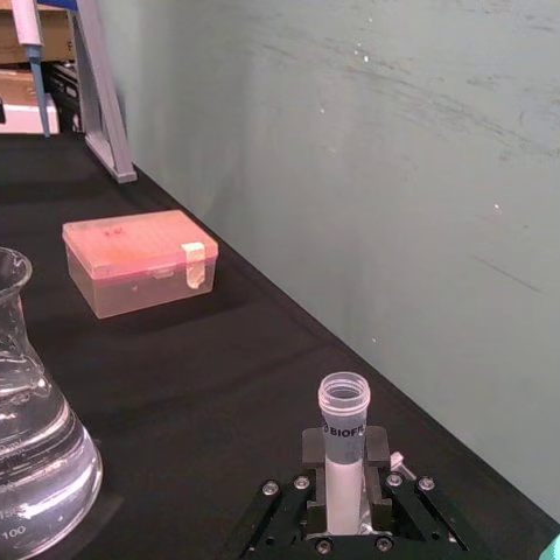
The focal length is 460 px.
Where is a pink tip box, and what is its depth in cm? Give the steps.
Location: (140, 261)
Edge pixels: (69, 272), (217, 251)
Size in pixels = sqrt((217 - 69)**2 + (272 - 251)**2) = 149 px
Actual size ~ 13.5 cm
Depth = focal length * actual size / size in pixels = 460 * 13.5 / 149 = 41.7 cm
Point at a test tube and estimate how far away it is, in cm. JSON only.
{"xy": [344, 390], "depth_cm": 14.9}
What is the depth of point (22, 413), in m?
0.208
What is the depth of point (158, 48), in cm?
123.8
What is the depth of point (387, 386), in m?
0.398
